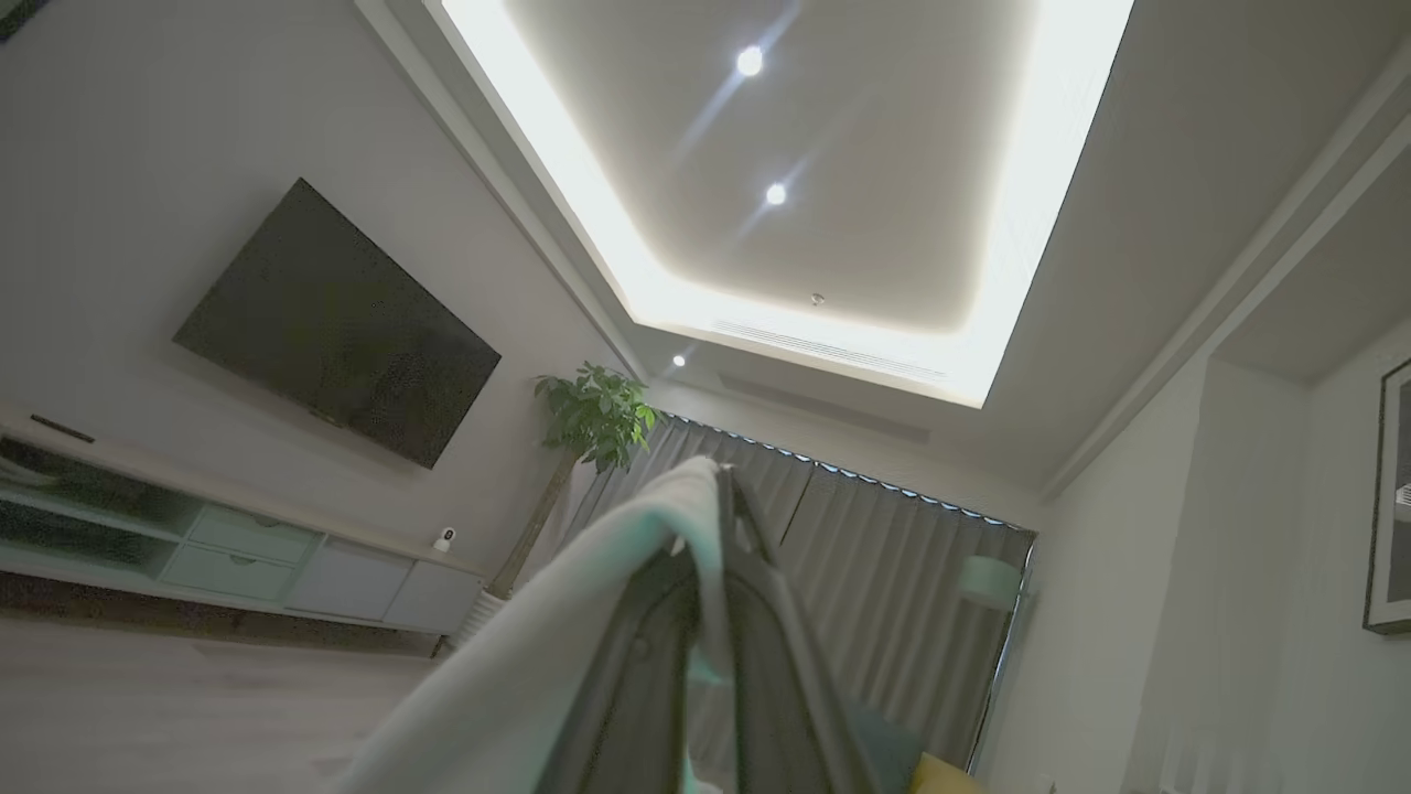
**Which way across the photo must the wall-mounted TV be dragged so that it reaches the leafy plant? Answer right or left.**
Right

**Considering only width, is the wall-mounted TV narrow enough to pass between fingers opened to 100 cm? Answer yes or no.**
Yes

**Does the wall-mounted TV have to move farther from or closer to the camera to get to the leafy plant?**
Farther

